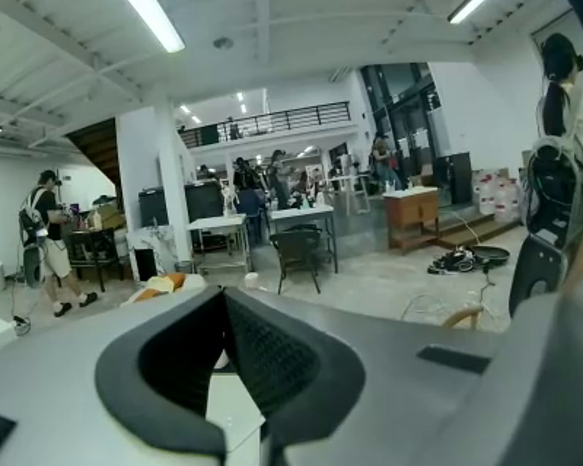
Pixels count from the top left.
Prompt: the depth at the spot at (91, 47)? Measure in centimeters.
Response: The depth is 114.7 centimeters.

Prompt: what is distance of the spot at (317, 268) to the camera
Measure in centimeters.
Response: Around 315.8 centimeters.

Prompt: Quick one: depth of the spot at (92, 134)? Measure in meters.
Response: Roughly 2.850 meters.

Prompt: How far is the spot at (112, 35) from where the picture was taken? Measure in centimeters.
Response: 115.4 centimeters, roughly.

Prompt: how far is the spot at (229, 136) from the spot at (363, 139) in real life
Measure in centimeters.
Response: Around 303.0 centimeters, point to point.

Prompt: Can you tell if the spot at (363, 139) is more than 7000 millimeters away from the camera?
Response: No.

